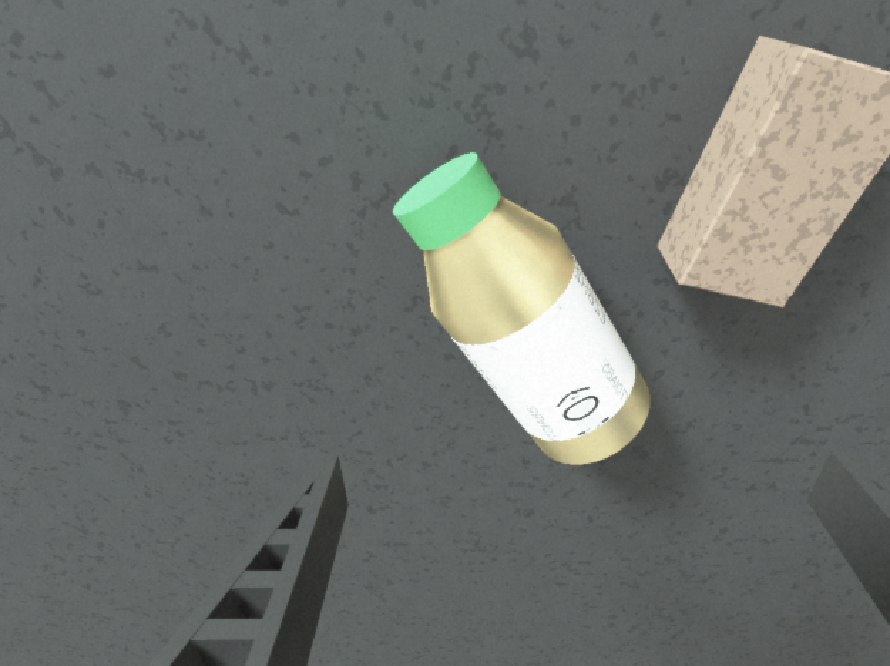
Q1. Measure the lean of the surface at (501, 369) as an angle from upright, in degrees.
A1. 66

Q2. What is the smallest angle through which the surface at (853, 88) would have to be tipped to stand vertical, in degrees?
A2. 90

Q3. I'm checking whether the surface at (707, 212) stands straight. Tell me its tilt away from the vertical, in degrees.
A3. 0

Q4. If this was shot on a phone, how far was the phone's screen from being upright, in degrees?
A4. 53

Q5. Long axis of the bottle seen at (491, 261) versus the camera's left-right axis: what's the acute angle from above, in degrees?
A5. 56

